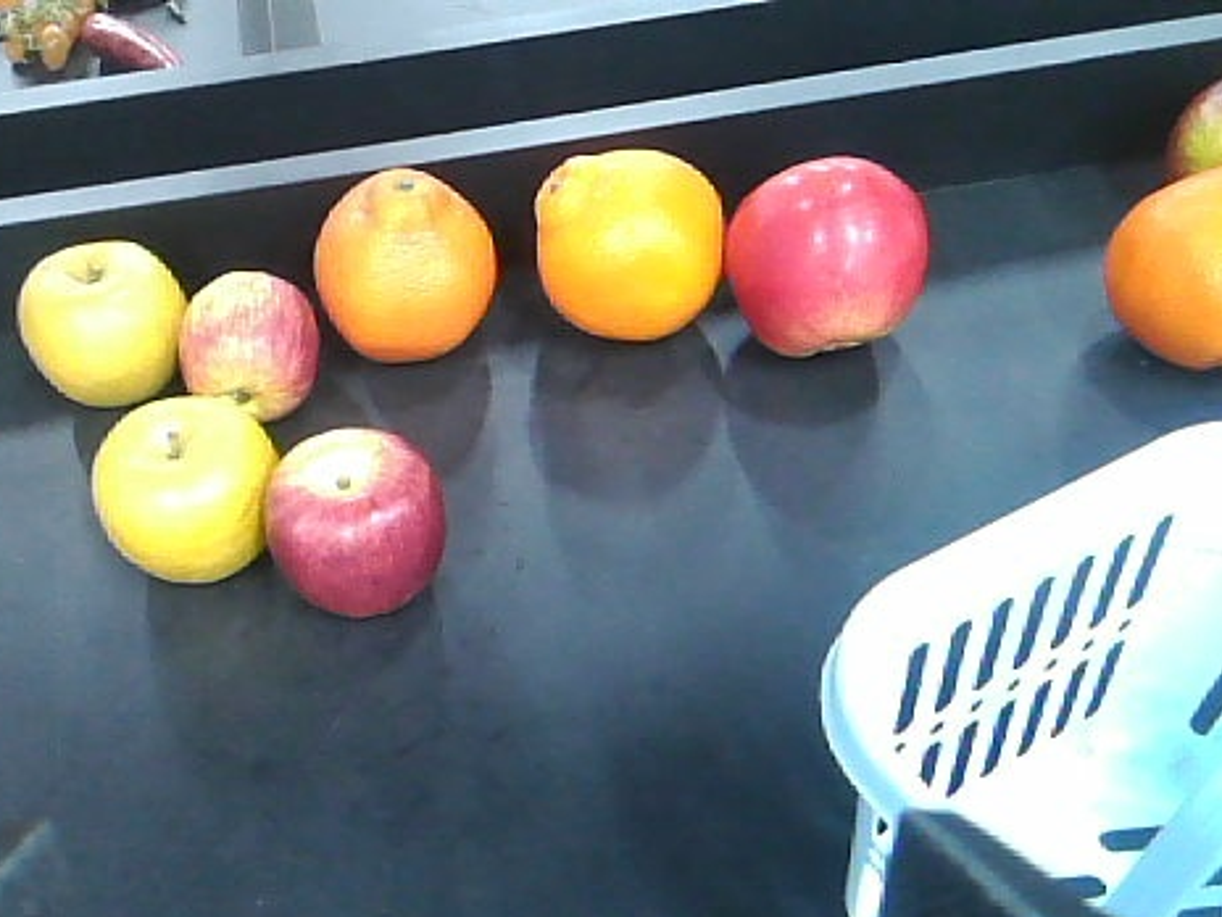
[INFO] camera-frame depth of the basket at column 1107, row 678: 48 cm
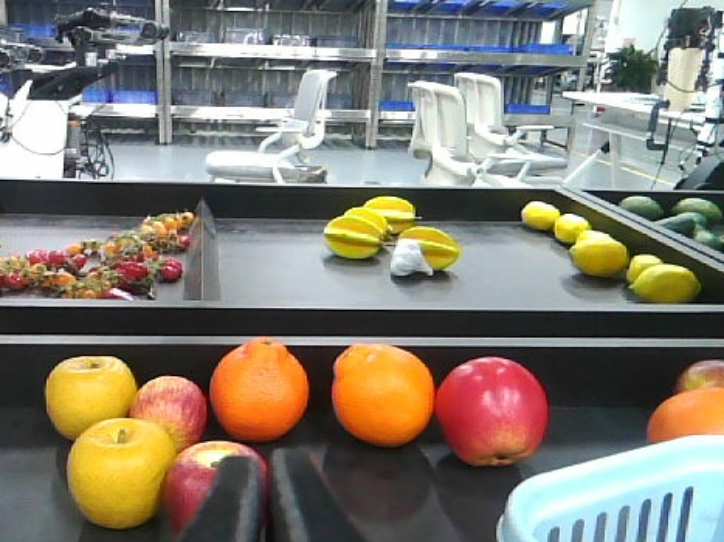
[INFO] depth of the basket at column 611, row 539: 40 cm
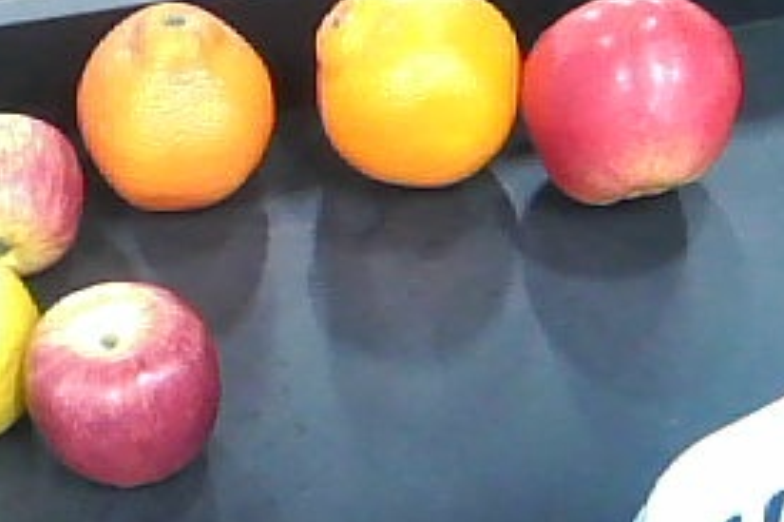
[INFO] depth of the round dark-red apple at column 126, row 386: 53 cm
